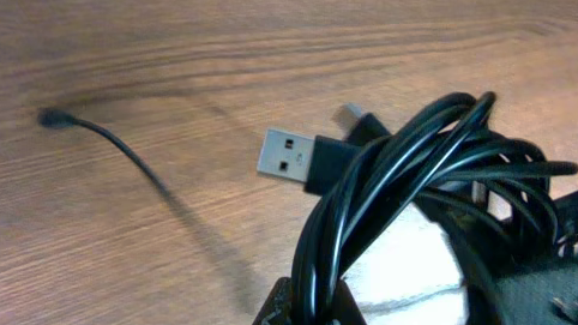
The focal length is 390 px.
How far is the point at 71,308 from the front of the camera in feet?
0.703

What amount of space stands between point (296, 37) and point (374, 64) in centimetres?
6.9

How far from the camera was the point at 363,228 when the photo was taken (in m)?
0.092

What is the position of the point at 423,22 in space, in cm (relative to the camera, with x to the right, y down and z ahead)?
(12.1, -12.6, 34.0)

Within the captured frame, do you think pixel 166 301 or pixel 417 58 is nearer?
pixel 166 301

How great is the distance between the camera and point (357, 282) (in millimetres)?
281

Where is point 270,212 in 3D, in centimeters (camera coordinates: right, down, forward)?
(-1.2, 3.4, 26.3)

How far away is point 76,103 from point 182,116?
0.188 feet

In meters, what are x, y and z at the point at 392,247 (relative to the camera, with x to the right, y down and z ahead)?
(0.081, 0.066, 0.297)

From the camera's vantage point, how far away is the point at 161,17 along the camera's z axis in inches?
9.92

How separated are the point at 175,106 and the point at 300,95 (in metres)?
0.087

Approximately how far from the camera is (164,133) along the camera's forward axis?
244mm

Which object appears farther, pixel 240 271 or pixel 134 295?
pixel 240 271

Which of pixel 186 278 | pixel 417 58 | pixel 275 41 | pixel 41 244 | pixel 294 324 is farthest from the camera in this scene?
pixel 417 58

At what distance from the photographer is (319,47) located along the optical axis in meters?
0.294

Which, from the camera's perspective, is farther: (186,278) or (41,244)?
(186,278)

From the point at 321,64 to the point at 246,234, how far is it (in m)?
0.137

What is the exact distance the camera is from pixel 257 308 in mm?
251

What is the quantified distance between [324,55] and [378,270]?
16.8 cm

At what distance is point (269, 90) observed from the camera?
0.898 feet

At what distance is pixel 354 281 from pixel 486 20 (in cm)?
29.0

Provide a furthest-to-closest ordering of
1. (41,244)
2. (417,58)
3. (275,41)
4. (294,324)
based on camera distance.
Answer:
1. (417,58)
2. (275,41)
3. (41,244)
4. (294,324)

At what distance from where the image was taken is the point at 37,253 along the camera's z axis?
0.696 feet
